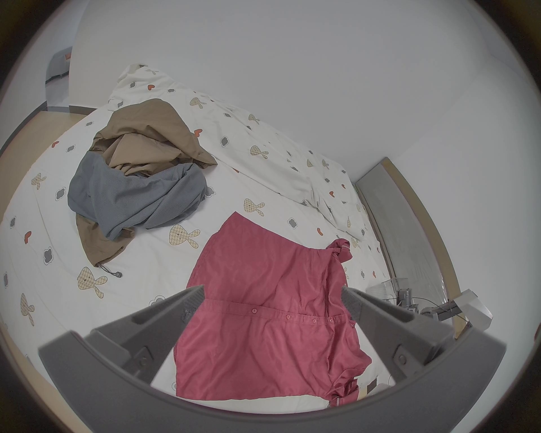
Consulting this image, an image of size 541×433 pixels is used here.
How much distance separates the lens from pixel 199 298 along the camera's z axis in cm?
8.5

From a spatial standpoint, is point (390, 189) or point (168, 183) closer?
point (168, 183)

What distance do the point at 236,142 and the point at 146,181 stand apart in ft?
1.413

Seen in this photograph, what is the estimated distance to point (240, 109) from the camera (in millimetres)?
766

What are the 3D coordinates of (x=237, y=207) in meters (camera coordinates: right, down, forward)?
(-0.111, -0.033, 0.478)

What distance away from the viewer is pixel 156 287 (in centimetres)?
24.6

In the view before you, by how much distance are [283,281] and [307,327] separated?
0.161 m

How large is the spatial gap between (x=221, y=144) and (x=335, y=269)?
26.61 inches

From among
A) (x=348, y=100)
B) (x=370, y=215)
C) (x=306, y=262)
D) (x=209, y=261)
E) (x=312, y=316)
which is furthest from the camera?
(x=370, y=215)

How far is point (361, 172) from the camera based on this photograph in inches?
48.79

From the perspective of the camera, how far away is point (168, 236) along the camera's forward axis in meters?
0.317

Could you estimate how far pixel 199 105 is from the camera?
571 millimetres

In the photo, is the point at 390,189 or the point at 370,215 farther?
the point at 370,215

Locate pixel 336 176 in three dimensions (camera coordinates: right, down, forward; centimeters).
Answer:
(48.4, -29.8, 98.7)

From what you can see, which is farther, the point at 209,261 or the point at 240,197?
the point at 240,197

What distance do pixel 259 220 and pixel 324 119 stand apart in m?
0.857

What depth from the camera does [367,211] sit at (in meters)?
1.158

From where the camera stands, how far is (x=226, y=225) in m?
0.411

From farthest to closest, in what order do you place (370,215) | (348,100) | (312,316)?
(370,215) → (348,100) → (312,316)

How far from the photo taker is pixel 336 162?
3.716 ft

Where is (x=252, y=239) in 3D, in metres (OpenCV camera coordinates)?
(-0.052, 0.067, 0.429)

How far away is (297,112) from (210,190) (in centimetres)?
78.1

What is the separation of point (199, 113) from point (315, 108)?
698mm
